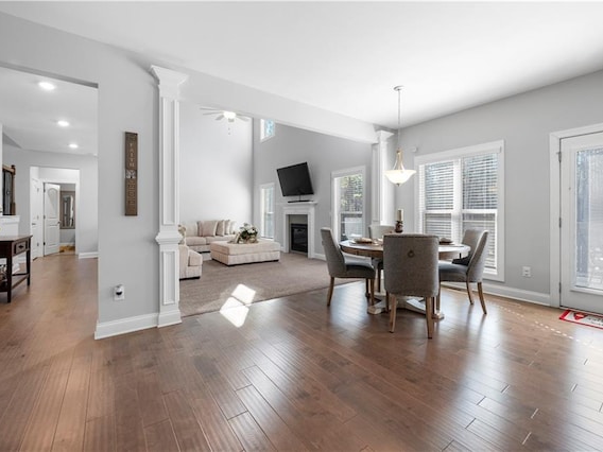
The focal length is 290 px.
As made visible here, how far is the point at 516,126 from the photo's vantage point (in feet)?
12.1

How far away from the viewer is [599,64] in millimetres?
2923

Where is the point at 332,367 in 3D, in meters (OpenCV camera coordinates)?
(0.22, 1.01, 2.08)

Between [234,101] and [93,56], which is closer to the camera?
[93,56]

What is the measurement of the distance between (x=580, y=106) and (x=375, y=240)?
2.67m

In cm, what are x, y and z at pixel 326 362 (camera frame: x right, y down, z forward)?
(19, 101, 215)

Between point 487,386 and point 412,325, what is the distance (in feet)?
3.43

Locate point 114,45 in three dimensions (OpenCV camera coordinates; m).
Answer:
(-1.66, -1.61, 2.61)

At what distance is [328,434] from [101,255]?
232 centimetres

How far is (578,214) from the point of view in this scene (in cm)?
325

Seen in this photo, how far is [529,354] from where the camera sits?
224 centimetres

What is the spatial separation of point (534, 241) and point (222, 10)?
4.16m

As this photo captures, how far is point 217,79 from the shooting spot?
10.6 ft

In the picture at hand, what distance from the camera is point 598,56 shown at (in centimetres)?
279

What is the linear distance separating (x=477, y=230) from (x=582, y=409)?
2.30 m

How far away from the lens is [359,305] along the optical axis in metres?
3.51

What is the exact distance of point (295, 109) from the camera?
12.8 ft

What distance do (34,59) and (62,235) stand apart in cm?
865

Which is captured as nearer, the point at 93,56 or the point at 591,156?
the point at 93,56

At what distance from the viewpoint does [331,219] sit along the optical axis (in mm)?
6801

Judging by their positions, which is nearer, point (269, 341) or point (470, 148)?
point (269, 341)

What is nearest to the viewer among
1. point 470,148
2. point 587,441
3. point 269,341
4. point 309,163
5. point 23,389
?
point 587,441

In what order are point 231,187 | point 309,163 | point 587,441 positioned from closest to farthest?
point 587,441 → point 309,163 → point 231,187
